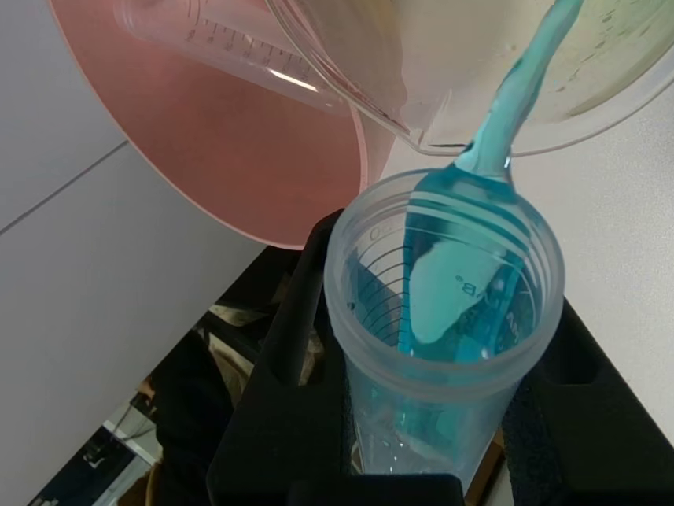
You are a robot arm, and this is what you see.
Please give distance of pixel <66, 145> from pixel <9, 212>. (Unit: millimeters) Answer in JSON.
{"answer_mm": 55}

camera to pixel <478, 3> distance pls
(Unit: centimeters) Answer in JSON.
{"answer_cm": 19.3}

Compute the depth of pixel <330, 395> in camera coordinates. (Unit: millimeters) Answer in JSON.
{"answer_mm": 77}

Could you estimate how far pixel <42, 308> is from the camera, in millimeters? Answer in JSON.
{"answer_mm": 421}

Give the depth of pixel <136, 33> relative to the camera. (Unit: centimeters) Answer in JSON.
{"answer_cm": 22.7}

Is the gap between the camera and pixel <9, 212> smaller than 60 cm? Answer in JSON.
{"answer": true}

